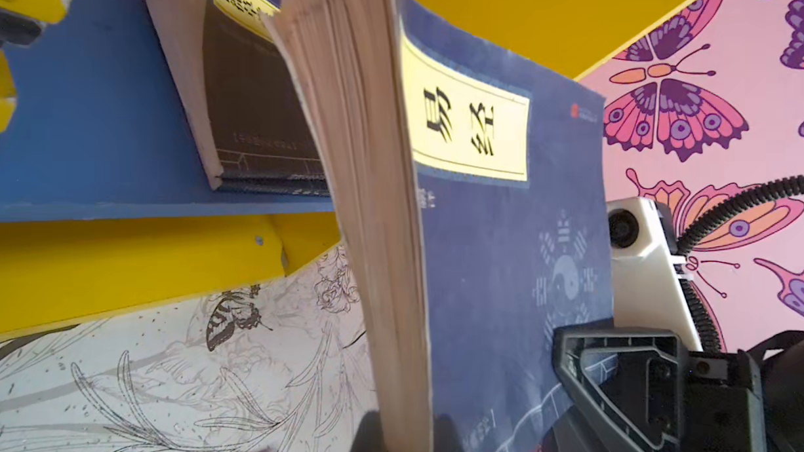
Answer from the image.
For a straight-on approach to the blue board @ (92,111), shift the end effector 13.3 cm to the left and 3.0 cm up.
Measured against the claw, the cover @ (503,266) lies right.
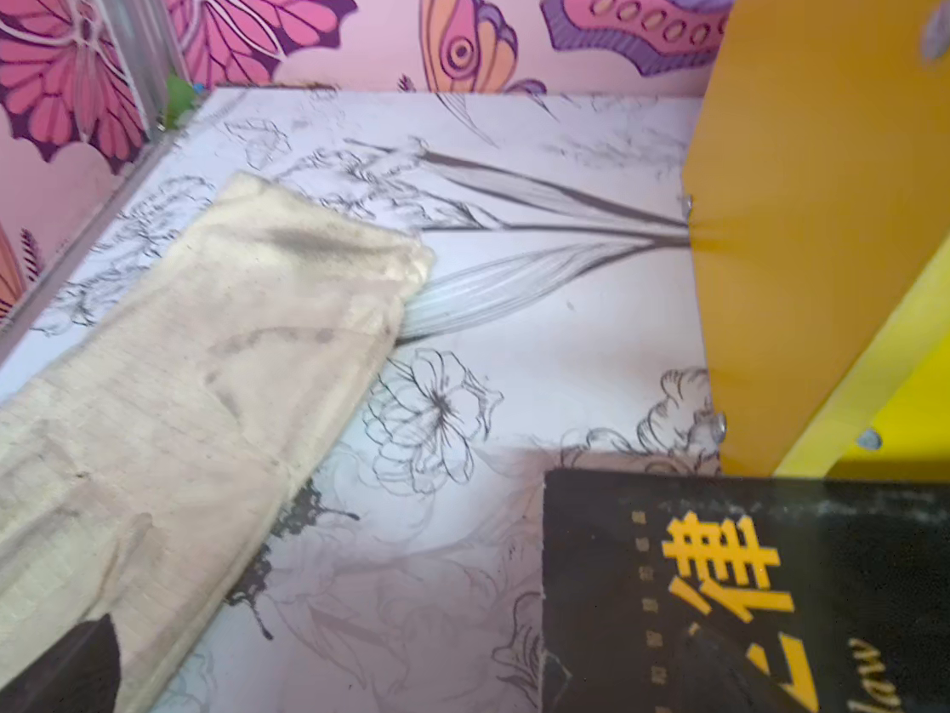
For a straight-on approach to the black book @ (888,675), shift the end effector 11.1 cm to the right and 3.2 cm down.
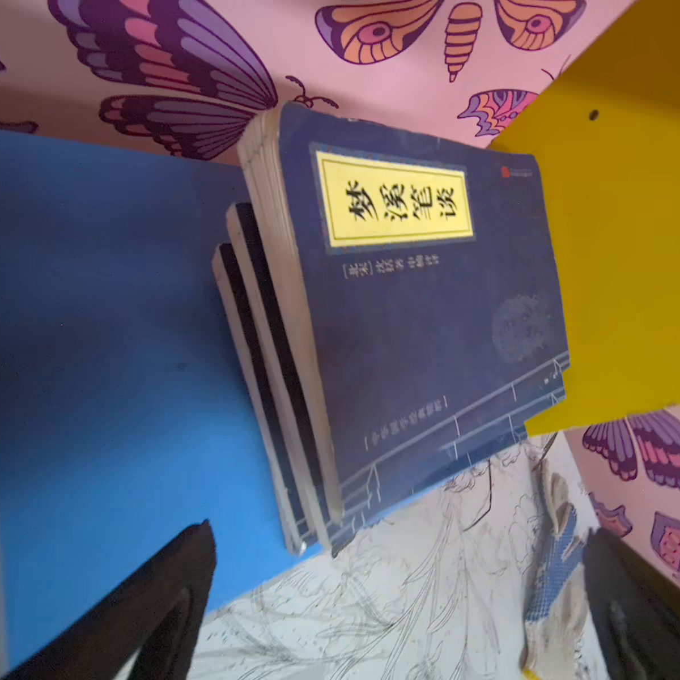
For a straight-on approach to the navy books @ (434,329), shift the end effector 1.8 cm to the right and 1.3 cm up.
